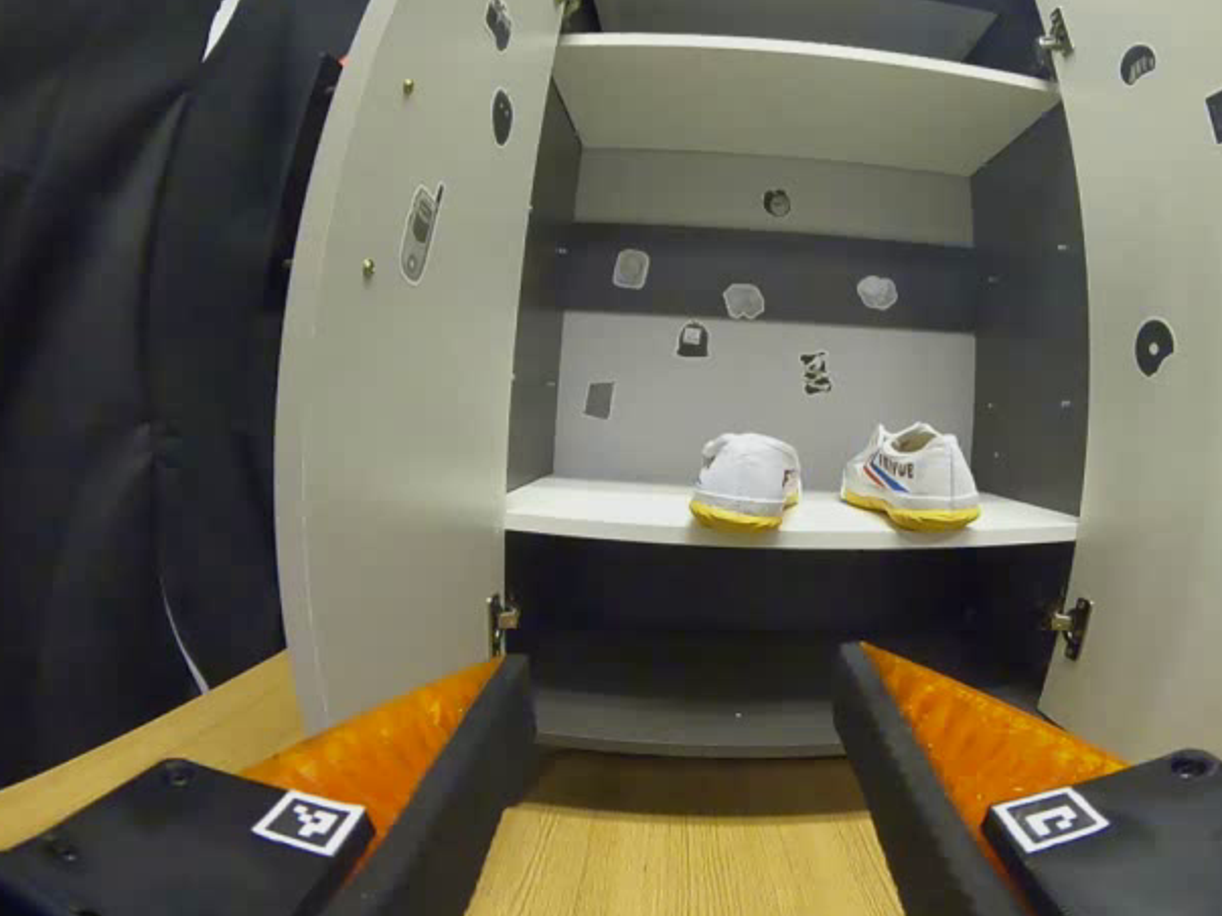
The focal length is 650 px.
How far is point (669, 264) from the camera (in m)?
0.746
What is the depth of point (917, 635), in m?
0.678
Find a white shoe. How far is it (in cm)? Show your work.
Position in the image: (752, 469)
Edge pixels: (696, 482), (799, 482)
Apparent size = 799 - 696 = 103 px
True size ≈ 7.3 cm
Distance from the camera = focal length * true size / apparent size = 650 * 7.3 / 103 = 46.1 cm
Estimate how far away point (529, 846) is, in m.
0.393
